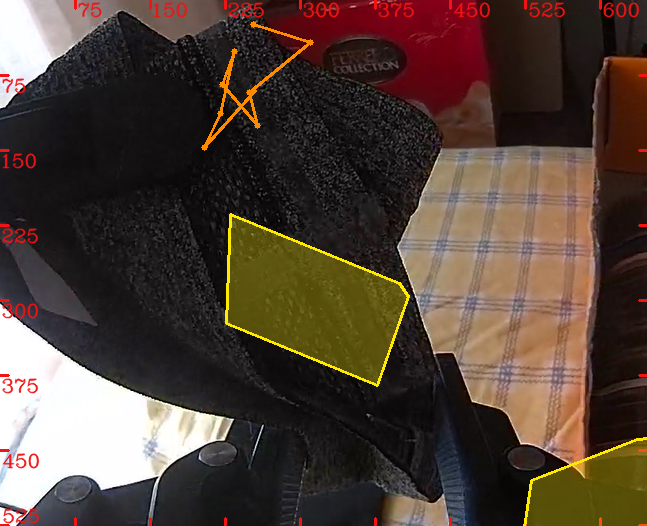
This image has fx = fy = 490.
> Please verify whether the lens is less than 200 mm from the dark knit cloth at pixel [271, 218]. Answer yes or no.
Yes
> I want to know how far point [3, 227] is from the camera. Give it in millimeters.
72 mm
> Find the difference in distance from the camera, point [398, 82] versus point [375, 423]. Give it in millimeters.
501 mm
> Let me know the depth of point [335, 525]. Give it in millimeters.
214 mm
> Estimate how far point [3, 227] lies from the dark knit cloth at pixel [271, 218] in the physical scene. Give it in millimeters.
48 mm
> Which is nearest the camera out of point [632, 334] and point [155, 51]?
Point [155, 51]
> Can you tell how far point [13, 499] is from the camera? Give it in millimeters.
288 mm
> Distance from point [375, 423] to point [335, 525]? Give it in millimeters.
149 mm
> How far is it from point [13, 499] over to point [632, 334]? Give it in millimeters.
414 mm
